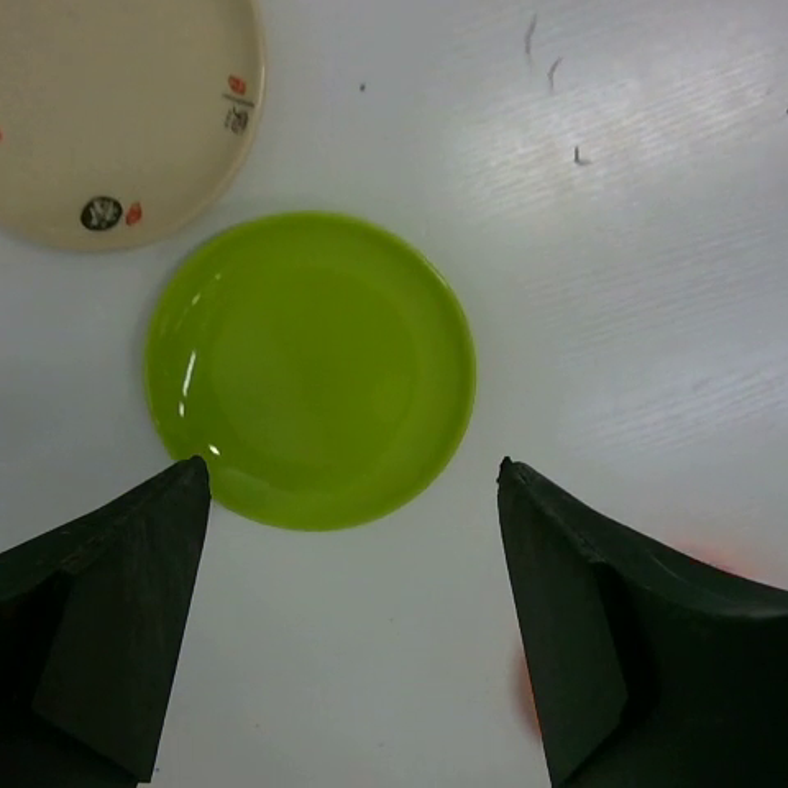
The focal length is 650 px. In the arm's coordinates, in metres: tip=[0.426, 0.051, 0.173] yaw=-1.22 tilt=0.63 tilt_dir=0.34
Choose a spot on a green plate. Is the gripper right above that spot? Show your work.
Green plate: pixel (311, 360)
Where the gripper would land: (363, 355)
Gap right in the image ≈ -0.024 m
Gap up in the image ≈ -0.003 m
Image right, in the arm's axes = (cos(yaw), sin(yaw)) = (cos(-1.22), sin(-1.22)) = (0.344, -0.939)
Image up, in the arm's axes = (-sin(yaw), cos(yaw)) = (0.939, 0.344)
Move = gap right × image right + gap up × image up = -0.024 × (0.344, -0.939) + (-0.003) × (0.939, 0.344) = (-0.011, 0.022) m
Target = tip + move = (0.426, 0.051) + (-0.011, 0.022) = (0.415, 0.073) m
Distance to move = √((-0.011)² + 0.022²) = 0.025 m
Lined up (within 0.02 m)? 0.025 ≥ 0.02, so no
